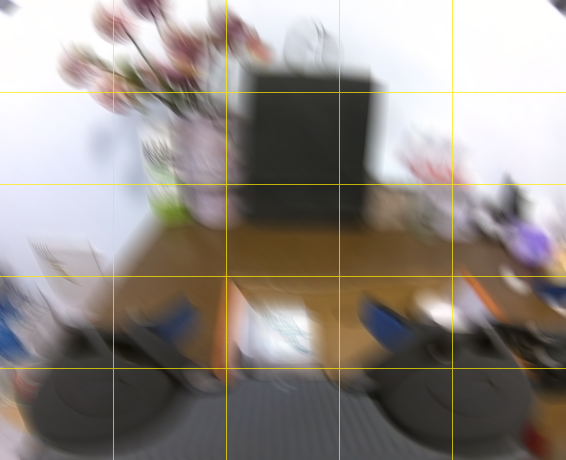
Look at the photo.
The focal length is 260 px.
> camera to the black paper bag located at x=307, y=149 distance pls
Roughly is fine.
roughly 49 centimetres
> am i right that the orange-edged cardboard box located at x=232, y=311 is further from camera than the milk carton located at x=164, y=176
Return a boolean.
false
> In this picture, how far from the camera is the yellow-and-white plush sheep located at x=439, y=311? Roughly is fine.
roughly 29 centimetres
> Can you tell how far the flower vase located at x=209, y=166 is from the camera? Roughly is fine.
roughly 50 centimetres
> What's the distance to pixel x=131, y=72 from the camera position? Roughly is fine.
roughly 36 centimetres
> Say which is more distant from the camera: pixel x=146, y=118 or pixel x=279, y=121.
pixel x=146, y=118
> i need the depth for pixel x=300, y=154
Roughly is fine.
roughly 50 centimetres
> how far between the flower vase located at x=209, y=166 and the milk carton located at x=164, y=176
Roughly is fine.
roughly 12 centimetres
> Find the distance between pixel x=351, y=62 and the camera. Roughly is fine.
roughly 48 centimetres
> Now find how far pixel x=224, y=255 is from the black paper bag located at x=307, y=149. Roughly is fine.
roughly 26 centimetres
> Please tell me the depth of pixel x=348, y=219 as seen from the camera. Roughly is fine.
roughly 55 centimetres
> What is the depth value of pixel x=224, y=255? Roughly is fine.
roughly 48 centimetres
